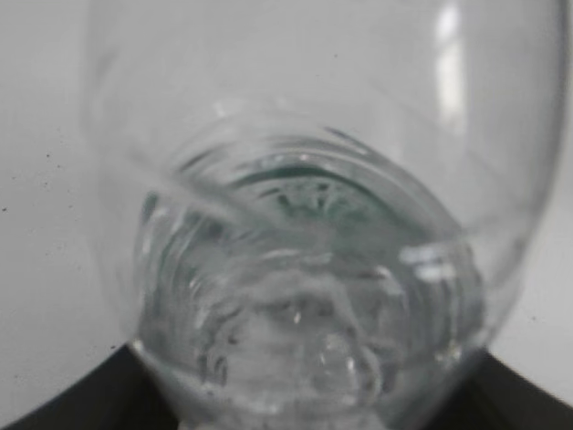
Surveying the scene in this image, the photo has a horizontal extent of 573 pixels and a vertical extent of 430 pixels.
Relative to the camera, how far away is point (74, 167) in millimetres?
215

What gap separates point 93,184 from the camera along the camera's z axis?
224mm

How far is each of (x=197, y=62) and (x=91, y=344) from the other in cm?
18.3

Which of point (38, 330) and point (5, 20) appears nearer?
point (38, 330)

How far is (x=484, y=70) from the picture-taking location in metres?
0.293

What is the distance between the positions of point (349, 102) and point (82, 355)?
7.73 inches

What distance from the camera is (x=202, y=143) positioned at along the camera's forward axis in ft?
0.813

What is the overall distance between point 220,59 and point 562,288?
22.2 cm

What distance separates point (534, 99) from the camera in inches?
11.05

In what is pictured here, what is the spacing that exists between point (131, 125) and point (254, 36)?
0.338 ft

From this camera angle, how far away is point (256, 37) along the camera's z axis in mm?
292

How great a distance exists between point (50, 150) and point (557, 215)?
0.240m

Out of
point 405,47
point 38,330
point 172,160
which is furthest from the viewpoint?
point 405,47

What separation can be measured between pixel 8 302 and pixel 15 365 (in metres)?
0.026

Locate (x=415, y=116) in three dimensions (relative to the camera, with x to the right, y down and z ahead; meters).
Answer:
(0.078, -0.060, 0.271)

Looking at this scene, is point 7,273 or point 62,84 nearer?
point 7,273

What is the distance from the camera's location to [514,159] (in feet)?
0.837

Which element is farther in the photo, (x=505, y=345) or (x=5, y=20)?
(x=5, y=20)

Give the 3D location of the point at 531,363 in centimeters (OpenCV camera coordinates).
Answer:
(8.8, 5.3, 16.5)

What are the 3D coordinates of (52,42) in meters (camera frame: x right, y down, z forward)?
(-0.145, -0.107, 0.276)

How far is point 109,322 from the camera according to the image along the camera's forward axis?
0.551 ft

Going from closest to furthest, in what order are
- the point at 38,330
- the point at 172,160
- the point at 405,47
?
1. the point at 38,330
2. the point at 172,160
3. the point at 405,47

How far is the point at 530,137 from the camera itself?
26.4 centimetres
